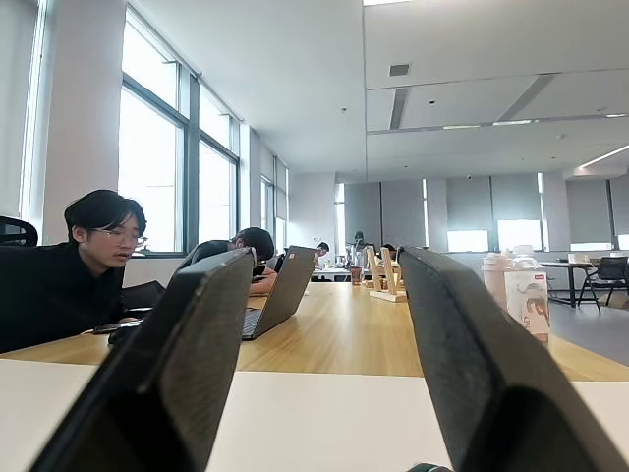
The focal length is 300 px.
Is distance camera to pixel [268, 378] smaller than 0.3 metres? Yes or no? no
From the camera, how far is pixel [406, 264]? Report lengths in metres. About 0.093 metres.
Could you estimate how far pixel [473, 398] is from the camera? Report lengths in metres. It's roughly 0.062 metres from the lens.
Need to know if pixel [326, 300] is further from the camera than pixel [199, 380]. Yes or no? yes
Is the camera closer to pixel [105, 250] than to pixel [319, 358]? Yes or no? no
